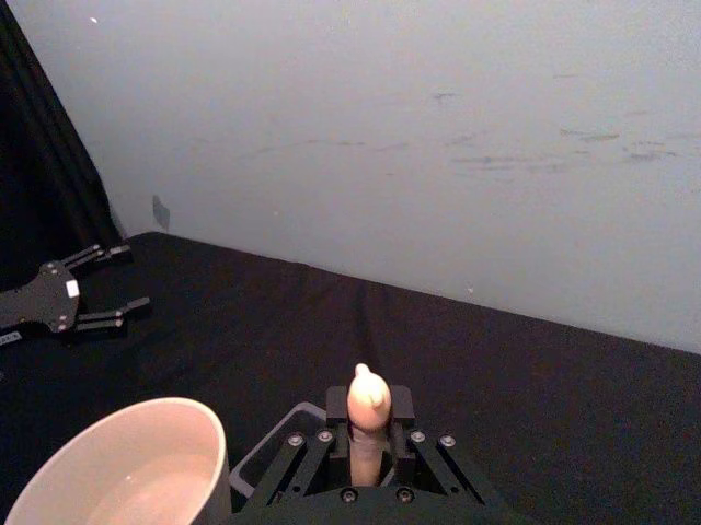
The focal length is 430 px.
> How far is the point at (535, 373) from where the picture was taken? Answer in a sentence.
The depth is 363mm.
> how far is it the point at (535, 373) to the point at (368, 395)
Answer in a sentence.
I get 269mm.
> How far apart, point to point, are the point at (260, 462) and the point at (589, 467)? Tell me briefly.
roughly 226mm
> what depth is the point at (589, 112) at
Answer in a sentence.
The point at (589, 112) sits about 318mm away.
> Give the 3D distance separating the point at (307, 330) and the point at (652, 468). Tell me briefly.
318mm or so.
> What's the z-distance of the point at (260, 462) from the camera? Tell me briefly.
Maybe 195mm.
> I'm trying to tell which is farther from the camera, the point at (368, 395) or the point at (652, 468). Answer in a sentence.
My answer is the point at (652, 468).
